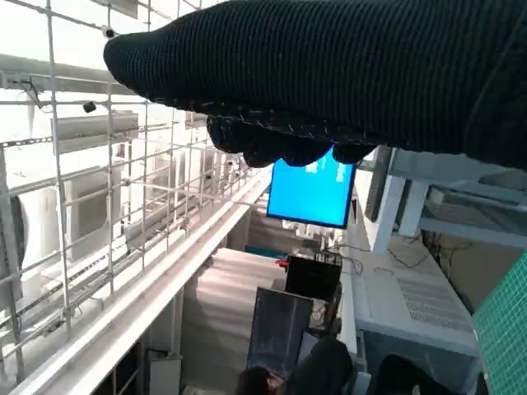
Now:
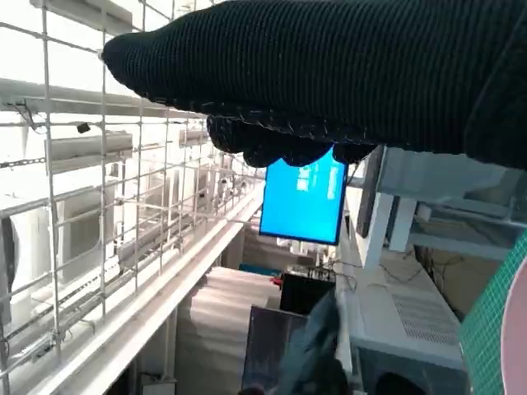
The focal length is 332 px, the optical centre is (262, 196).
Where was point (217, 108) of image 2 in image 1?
on the gripper
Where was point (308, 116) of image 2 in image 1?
on the gripper
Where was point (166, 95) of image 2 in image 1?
on the gripper
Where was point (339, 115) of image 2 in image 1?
on the gripper
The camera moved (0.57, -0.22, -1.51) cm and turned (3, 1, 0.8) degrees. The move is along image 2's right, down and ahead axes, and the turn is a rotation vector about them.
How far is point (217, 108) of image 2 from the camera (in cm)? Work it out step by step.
In image 1: it moves with the camera, so can't triangulate
Depth by eye ~ 7.1 cm
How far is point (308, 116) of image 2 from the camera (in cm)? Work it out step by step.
In image 1: it moves with the camera, so can't triangulate
Depth by eye ~ 6.5 cm
